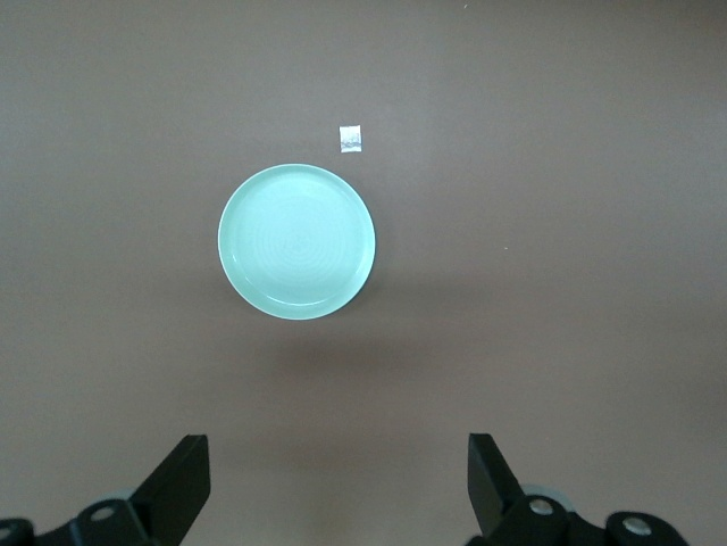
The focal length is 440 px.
how far left or right do the fingers have to go to be in line with the green plate @ 297,239
I need it in centimeters. Positive means left. 7.5
Report the distance the small white scrap @ 349,133 lies ahead of the fingertips along the gripper's heading. I need it in centimeters. 36.7
How deep is the green plate @ 297,239 relative to the fingertips, in the gripper's pointing direction, in centimeters? 37.4
Going by the picture from the wrist, should the gripper shift up or shift down to point at the small white scrap @ 349,133? up
Teleop check: in the wrist view, should I jog up or down to line up with the green plate @ 297,239, and how far, in centimeters? Count up as positive. 7.6
